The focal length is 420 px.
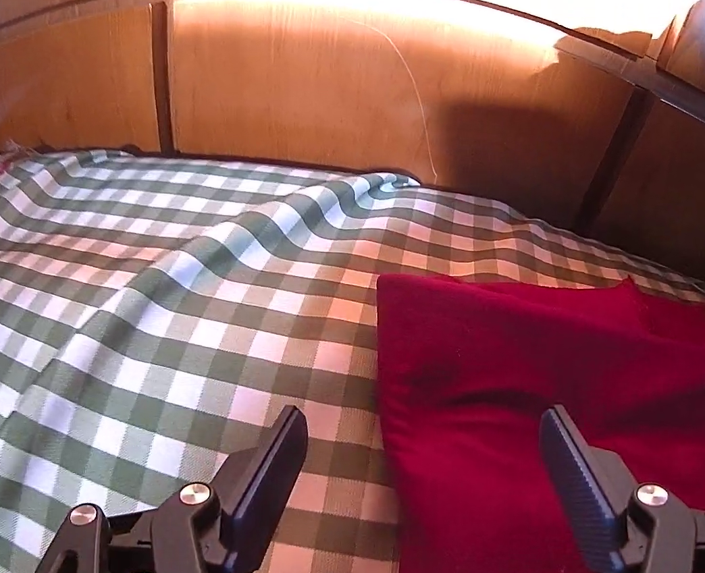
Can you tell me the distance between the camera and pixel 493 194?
0.351 metres

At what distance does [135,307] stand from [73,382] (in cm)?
4.8

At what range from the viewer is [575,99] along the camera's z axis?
27.9 centimetres

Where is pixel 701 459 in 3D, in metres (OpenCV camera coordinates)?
(0.150, 0.076, 0.122)

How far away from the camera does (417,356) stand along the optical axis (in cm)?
16.2

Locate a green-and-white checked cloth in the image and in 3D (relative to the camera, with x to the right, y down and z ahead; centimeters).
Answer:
(119, 297), at (-11.4, 0.3, 17.8)

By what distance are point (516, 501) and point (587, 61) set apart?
31.5 centimetres

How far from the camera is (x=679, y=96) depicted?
24.3cm

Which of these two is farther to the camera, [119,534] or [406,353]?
[406,353]

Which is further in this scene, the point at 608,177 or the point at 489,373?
the point at 608,177

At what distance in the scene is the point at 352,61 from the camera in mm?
303

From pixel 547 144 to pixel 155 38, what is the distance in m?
0.368

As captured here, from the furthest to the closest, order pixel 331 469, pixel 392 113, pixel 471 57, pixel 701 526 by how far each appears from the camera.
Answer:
pixel 392 113
pixel 471 57
pixel 331 469
pixel 701 526

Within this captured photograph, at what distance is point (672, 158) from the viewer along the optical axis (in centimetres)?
28.0

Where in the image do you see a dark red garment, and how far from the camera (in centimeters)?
[591, 358], 15.3 centimeters

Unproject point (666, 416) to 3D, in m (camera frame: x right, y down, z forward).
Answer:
(0.136, 0.056, 0.137)

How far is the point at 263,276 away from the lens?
21.4cm

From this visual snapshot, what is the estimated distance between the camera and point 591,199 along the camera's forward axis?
329mm

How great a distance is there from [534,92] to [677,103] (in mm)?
132
